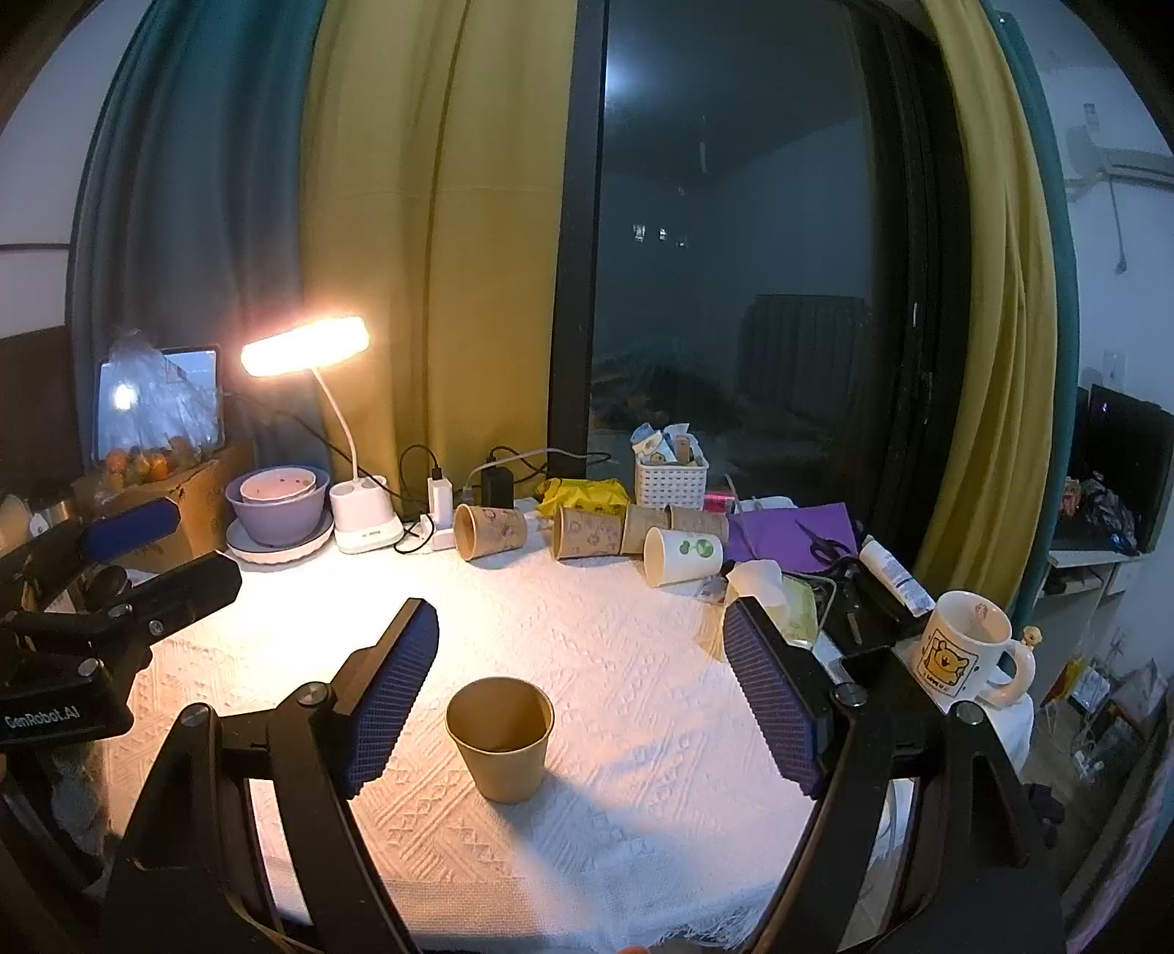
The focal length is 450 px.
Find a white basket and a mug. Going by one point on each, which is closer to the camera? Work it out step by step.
White basket: pixel (679, 485), depth ≈ 62.7 cm
Mug: pixel (952, 650), depth ≈ 29.0 cm
Comparison: 29.0 < 62.7
Closer to the camera: mug
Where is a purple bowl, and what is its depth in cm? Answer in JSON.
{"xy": [275, 521], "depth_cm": 49.9}
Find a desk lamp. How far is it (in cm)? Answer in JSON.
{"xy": [365, 518], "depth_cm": 60.6}
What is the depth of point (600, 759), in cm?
30.1
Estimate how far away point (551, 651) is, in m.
0.42
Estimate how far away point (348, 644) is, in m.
0.40
